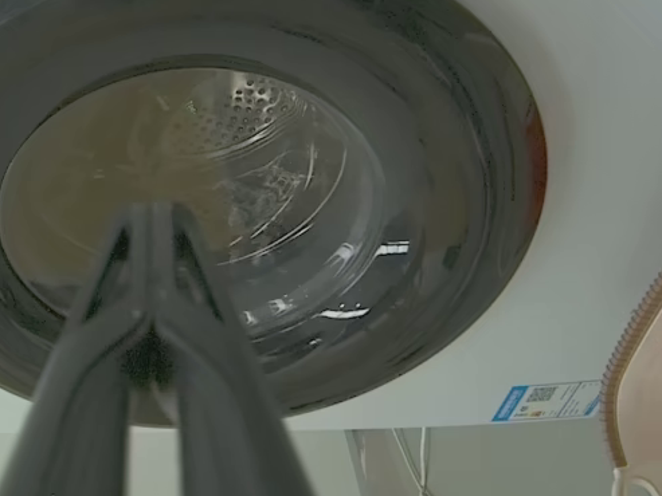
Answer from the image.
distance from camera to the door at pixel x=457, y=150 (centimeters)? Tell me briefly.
The range from the camera to the door at pixel x=457, y=150 is 48.2 cm.

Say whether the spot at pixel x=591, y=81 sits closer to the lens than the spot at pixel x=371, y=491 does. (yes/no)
yes

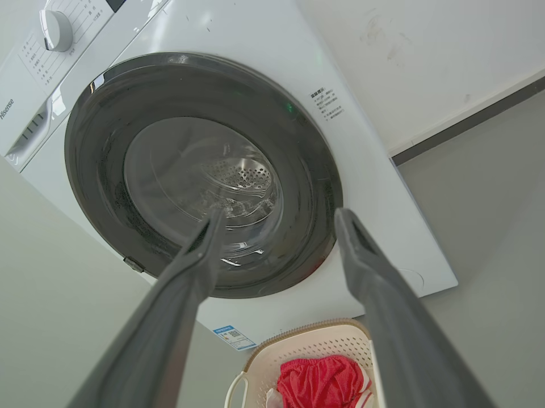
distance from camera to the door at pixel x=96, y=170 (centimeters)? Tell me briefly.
The range from the camera to the door at pixel x=96, y=170 is 50.0 cm.

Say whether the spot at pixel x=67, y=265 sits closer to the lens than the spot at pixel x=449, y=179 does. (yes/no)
no

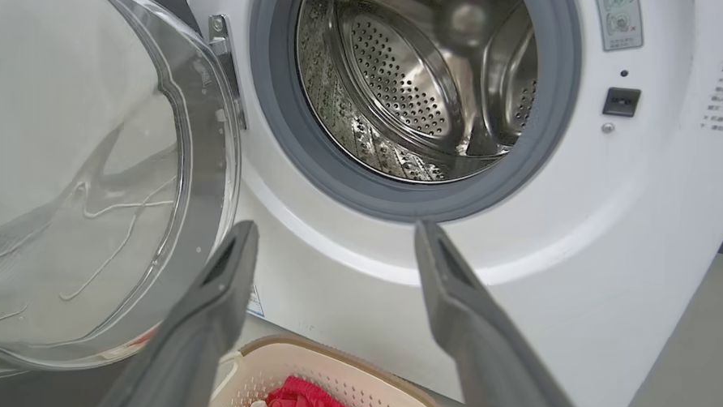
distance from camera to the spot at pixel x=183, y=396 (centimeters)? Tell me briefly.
The range from the camera to the spot at pixel x=183, y=396 is 6.6 cm.

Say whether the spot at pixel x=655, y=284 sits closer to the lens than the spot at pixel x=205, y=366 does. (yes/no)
no

